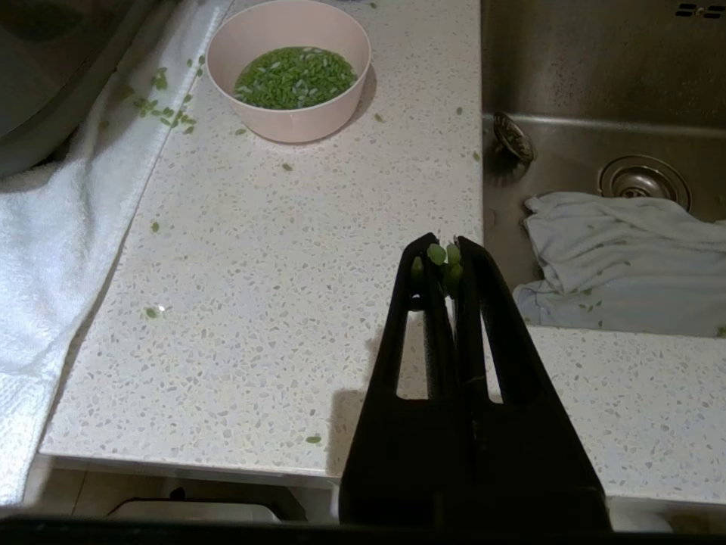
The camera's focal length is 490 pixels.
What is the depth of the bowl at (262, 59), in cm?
38.5
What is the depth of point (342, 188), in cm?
36.7
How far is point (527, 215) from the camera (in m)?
0.630
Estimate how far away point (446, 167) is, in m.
0.372
